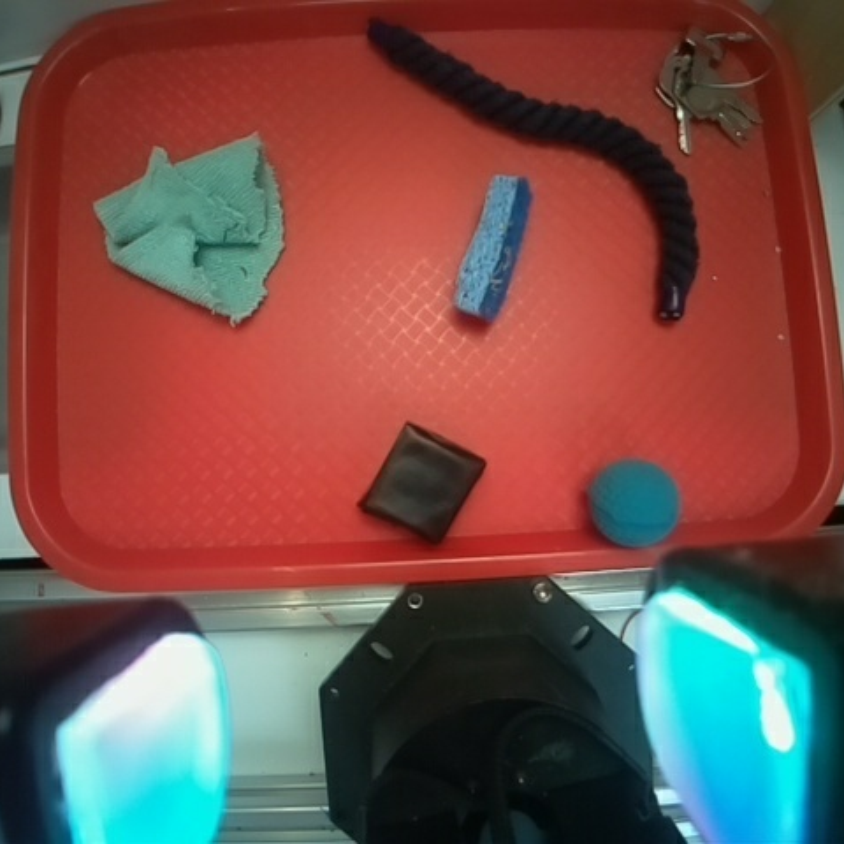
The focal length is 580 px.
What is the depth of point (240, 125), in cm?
28.5
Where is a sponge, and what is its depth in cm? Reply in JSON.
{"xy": [496, 247], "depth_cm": 25.8}
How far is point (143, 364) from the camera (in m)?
0.276
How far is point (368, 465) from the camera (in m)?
0.277
